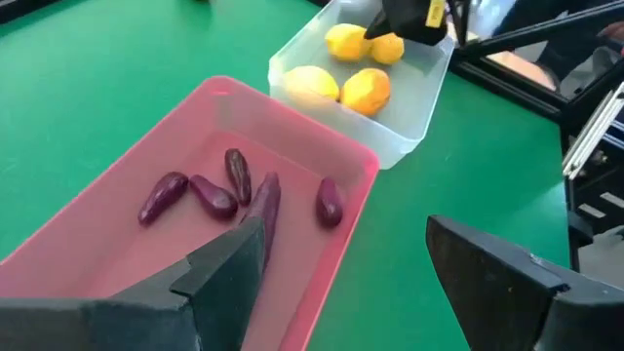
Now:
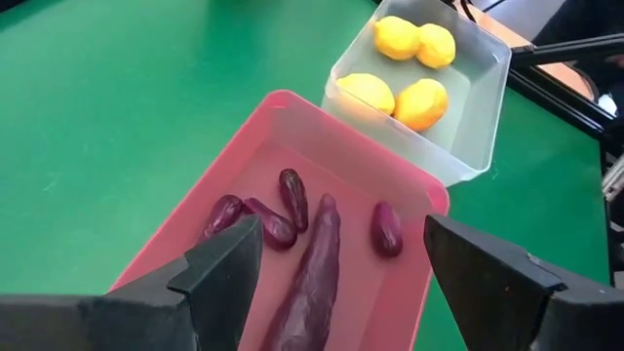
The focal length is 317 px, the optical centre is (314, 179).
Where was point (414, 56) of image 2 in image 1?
[367, 54]
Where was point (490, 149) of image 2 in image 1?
[426, 123]
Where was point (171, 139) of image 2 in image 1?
[126, 130]
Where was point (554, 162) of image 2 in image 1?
[511, 144]
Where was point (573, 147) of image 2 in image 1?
[532, 131]
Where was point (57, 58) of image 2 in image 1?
[27, 66]
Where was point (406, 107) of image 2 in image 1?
[348, 93]
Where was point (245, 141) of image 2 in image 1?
[185, 122]
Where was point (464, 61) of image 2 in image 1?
[415, 57]
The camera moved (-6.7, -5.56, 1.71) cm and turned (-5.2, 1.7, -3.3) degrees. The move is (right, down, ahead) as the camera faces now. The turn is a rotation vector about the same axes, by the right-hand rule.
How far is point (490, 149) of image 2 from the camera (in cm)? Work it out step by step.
In image 1: (426, 123)
Lens distortion: small
With the camera's turn undone = (426, 123) rotated by (5.2, -1.7, 3.3) degrees = (421, 100)
Parallax in x = 421 - 490 = -69 px
Pixels from centre = 421 - 314 = 107 px
Depth = (focal length × move right - pixels from centre × move ahead) / parallax = (317 × (-6.7) - 107 × 1.71) / (-69) = (-2123.9 - 182.97) / (-69) = -2306.87 / (-69) = 33.4 cm
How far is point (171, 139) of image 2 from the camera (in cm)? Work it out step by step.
In image 1: (126, 130)
Lens distortion: small
With the camera's turn undone = (126, 130) rotated by (5.2, -1.7, 3.3) degrees = (113, 87)
Parallax in x = 113 - 171 = -58 px
Pixels from centre = 113 - 314 = -201 px
Depth = (focal length × move right - pixels from centre × move ahead) / parallax = (317 × (-6.7) - (-201) × 1.71) / (-58) = (-2123.9 - (-343.71)) / (-58) = -1780.19 / (-58) = 30.7 cm
